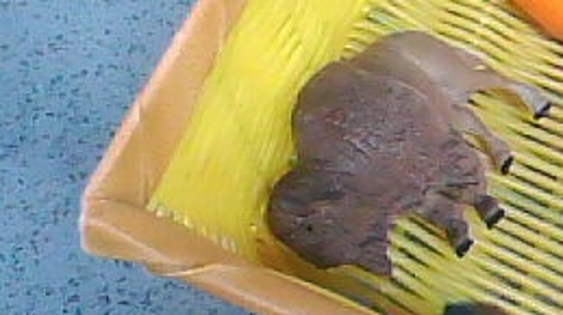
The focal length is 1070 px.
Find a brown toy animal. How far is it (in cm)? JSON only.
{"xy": [385, 122], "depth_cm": 28.5}
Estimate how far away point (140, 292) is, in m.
0.30
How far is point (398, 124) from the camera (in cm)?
28.5
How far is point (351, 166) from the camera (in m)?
0.28
